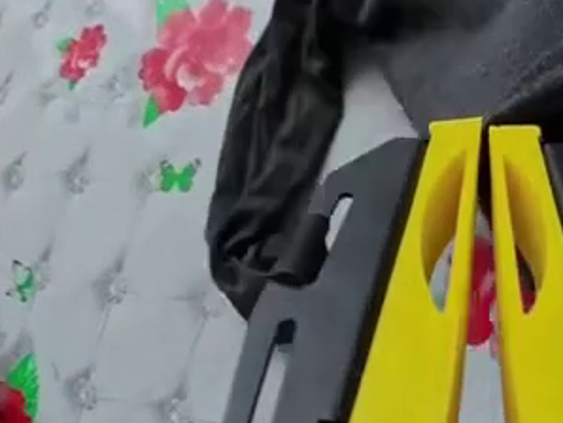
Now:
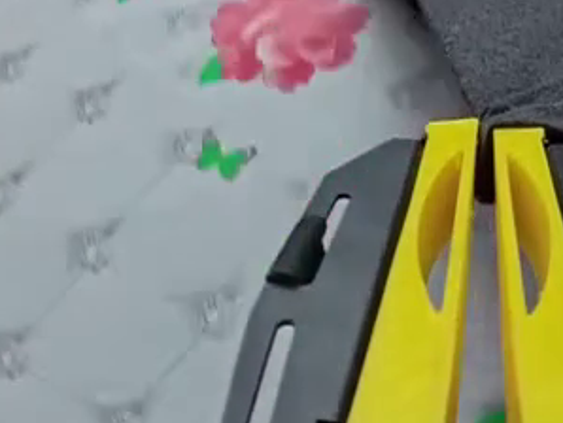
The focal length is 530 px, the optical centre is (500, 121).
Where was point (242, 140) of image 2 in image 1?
[188, 157]
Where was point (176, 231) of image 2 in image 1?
[163, 246]
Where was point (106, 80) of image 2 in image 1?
[82, 153]
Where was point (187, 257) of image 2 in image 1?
[177, 262]
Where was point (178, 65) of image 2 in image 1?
[126, 118]
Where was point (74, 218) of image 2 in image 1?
[93, 267]
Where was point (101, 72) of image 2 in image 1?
[76, 149]
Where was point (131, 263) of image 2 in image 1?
[140, 284]
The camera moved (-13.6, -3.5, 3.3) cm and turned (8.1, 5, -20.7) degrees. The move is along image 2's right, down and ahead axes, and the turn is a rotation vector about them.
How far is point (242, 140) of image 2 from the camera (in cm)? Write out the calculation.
Match in image 1: (188, 157)
Lens distortion: too large to triangulate
Depth ≈ 40.4 cm
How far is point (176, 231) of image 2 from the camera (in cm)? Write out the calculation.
Match in image 1: (163, 246)
Lens distortion: too large to triangulate
Depth ≈ 35.9 cm
